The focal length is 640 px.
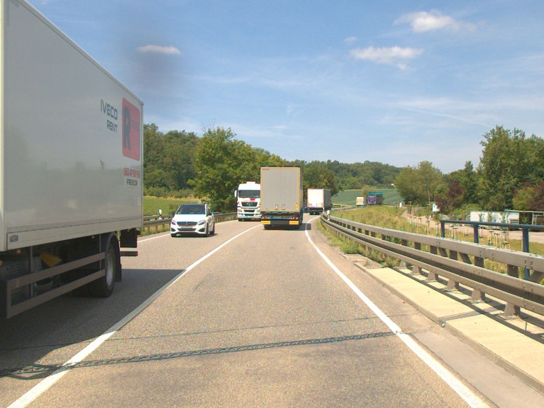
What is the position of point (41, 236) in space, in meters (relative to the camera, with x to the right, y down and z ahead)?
(-2.61, 0.35, 7.23)

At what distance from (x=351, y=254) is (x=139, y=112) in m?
9.82

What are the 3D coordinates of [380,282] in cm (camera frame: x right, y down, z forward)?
(224, 154, 1324)

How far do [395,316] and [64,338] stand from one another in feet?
14.9

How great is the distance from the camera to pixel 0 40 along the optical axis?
714cm

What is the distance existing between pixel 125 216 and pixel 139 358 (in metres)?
5.35

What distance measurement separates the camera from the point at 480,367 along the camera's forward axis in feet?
20.9

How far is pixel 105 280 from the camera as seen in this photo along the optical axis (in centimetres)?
1143

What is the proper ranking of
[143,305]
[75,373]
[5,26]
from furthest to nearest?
[143,305], [5,26], [75,373]

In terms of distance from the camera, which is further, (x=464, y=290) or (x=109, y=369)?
(x=464, y=290)

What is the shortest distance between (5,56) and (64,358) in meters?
3.21

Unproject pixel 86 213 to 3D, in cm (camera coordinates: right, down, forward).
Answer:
(-263, 13, 904)

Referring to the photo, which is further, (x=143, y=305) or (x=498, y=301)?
(x=143, y=305)

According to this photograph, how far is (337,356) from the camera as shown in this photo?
668cm

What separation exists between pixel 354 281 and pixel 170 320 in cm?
559

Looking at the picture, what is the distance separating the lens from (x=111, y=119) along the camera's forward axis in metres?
10.4

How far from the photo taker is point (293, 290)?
12.0m

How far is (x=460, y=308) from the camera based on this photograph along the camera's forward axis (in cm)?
912

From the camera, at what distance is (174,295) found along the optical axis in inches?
437

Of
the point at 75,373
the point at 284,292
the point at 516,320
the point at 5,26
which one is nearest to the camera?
the point at 75,373

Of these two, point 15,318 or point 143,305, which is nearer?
point 15,318

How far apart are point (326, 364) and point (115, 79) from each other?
6.55 meters

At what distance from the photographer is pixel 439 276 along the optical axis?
1214cm
